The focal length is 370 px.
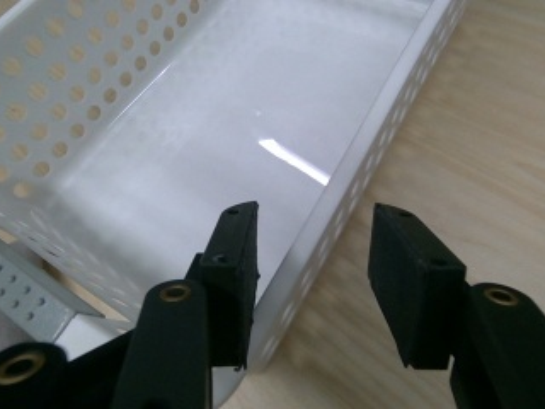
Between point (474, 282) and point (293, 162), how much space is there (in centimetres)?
10.2

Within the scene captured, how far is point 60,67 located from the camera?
0.645 ft

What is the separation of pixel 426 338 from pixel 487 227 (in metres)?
0.116

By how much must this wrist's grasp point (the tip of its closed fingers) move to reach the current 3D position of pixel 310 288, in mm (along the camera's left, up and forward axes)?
(-6, -31, 54)

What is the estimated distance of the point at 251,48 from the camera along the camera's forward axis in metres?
0.240

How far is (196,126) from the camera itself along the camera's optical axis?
21.9 centimetres

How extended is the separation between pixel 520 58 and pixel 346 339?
18.3cm

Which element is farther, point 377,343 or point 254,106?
point 254,106

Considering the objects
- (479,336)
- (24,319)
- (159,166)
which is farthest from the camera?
(159,166)

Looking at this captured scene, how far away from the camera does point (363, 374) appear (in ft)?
0.487

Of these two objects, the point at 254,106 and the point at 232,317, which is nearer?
the point at 232,317

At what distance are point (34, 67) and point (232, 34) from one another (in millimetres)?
120

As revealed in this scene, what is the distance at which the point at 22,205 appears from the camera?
7.97 inches

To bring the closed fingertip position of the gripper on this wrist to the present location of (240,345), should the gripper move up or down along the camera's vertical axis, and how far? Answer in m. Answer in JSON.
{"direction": "down", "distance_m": 0.023}

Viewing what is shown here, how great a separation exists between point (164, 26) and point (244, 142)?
0.327ft

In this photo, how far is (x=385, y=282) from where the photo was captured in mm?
89

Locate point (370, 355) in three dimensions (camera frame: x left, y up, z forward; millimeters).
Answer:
(-40, -62, 151)

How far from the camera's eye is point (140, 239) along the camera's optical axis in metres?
0.192

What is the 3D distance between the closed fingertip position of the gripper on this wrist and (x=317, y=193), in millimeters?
77

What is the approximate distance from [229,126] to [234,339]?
0.518ft

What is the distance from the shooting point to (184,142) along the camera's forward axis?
0.706 feet

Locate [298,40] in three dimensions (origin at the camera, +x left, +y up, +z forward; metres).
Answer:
(-0.017, 0.105, 0.236)

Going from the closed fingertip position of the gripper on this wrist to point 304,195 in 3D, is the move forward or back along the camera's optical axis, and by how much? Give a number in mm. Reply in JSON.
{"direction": "forward", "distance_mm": 76}

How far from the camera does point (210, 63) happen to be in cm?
24.0

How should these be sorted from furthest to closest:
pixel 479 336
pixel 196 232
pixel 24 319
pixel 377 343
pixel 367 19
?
pixel 367 19
pixel 196 232
pixel 377 343
pixel 24 319
pixel 479 336

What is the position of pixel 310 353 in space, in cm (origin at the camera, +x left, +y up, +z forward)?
(-1.6, -6.3, 15.5)

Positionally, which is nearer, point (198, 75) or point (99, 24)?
point (99, 24)
